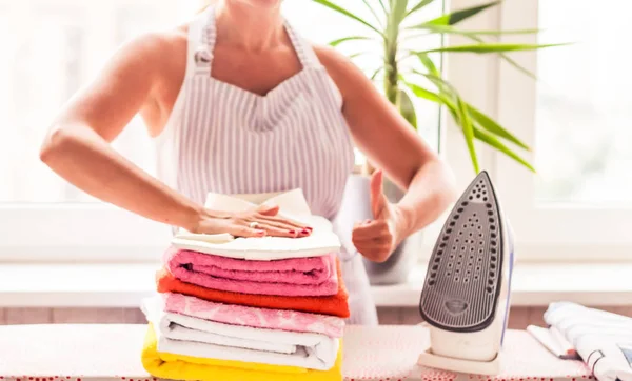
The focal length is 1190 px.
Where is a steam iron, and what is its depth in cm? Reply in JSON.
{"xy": [469, 285], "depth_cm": 176.4}
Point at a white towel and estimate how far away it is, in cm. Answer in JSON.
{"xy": [239, 341], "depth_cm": 162.1}
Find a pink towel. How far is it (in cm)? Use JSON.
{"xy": [255, 316], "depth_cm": 161.7}
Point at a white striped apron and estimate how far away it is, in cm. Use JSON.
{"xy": [263, 143], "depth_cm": 203.7}
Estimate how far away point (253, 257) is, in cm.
160.1
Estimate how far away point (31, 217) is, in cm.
263.4
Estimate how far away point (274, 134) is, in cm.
204.7
